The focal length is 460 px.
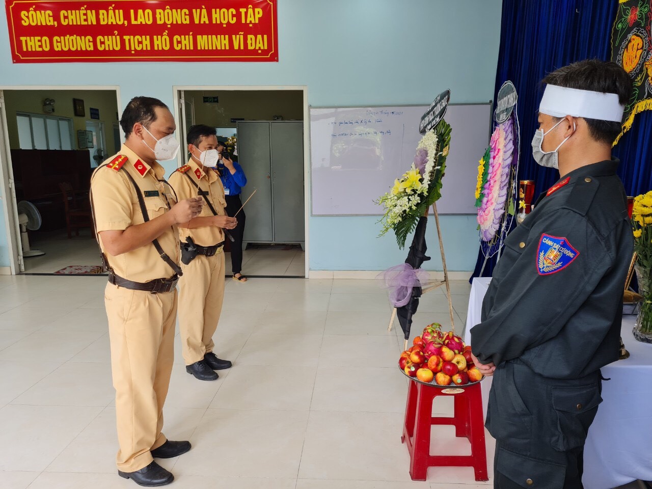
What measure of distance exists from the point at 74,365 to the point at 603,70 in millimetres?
3380

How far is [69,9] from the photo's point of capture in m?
4.86

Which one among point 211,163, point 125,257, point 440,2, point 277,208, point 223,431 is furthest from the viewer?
point 277,208

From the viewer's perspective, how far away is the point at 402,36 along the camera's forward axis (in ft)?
15.8

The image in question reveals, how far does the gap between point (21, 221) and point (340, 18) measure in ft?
15.5

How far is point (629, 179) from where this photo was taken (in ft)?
7.98

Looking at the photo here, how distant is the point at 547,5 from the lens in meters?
3.49

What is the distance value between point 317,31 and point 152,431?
13.9 ft

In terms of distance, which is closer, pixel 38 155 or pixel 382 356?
pixel 382 356

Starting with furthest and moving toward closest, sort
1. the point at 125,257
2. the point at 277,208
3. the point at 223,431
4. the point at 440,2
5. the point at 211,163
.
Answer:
1. the point at 277,208
2. the point at 440,2
3. the point at 211,163
4. the point at 223,431
5. the point at 125,257

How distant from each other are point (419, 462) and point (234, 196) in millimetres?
4117

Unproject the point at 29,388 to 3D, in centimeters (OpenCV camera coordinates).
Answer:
(-183, 89, 282)

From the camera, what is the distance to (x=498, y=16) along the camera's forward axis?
4688 millimetres

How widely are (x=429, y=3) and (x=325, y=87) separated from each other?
135cm

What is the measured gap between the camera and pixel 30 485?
200cm

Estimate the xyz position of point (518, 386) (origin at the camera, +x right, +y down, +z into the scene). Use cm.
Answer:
(51, 38, 121)

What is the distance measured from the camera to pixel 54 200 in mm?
8430

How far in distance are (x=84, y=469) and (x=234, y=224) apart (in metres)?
1.48

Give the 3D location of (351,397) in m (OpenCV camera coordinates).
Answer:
(0.15, 0.91, 2.72)

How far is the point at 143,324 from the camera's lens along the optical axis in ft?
6.22

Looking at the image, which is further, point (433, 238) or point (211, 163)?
point (433, 238)

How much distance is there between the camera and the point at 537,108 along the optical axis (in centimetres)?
357

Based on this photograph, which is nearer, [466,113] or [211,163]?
[211,163]
